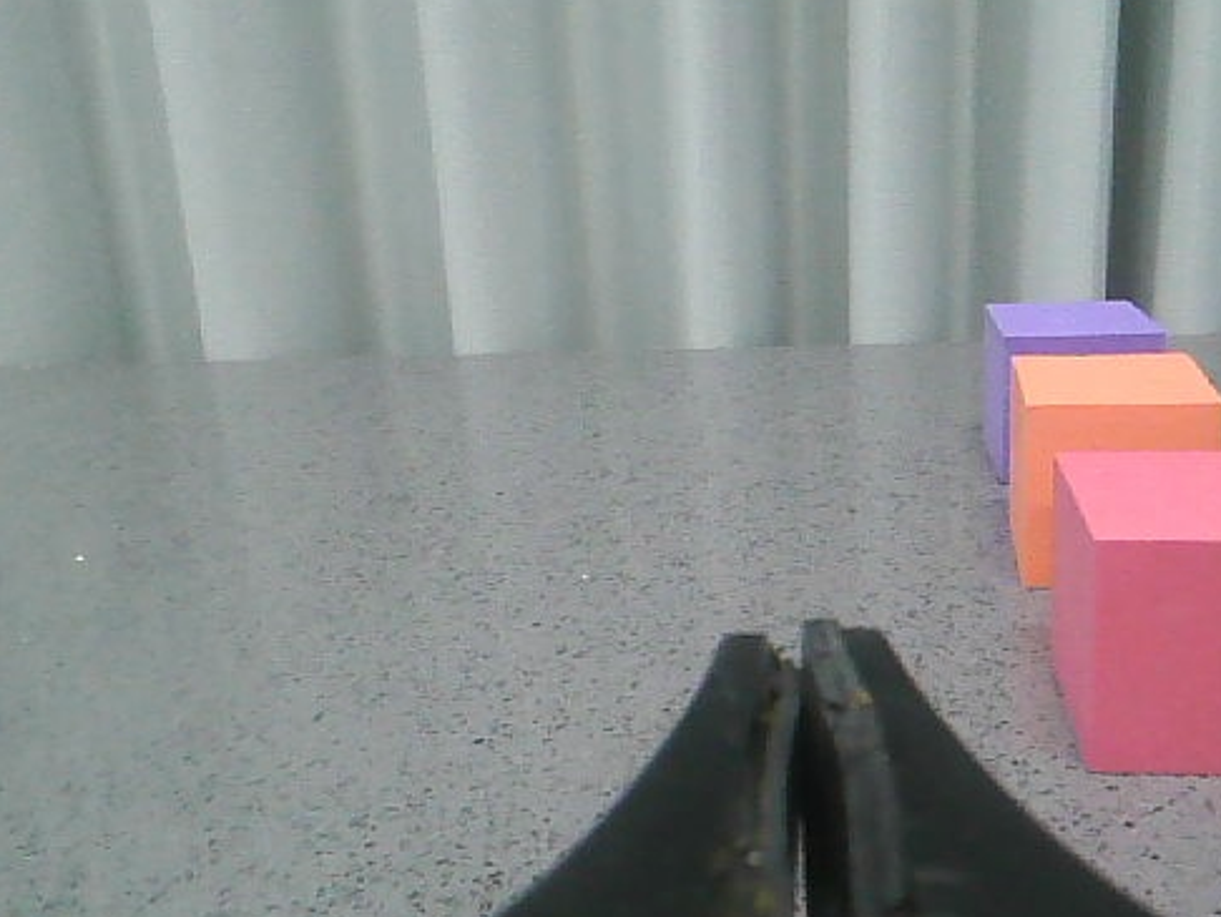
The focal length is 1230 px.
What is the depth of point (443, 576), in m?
0.418
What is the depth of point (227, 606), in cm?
40.0
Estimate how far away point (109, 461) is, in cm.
54.7
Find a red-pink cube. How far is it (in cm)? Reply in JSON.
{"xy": [1209, 596], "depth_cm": 28.0}
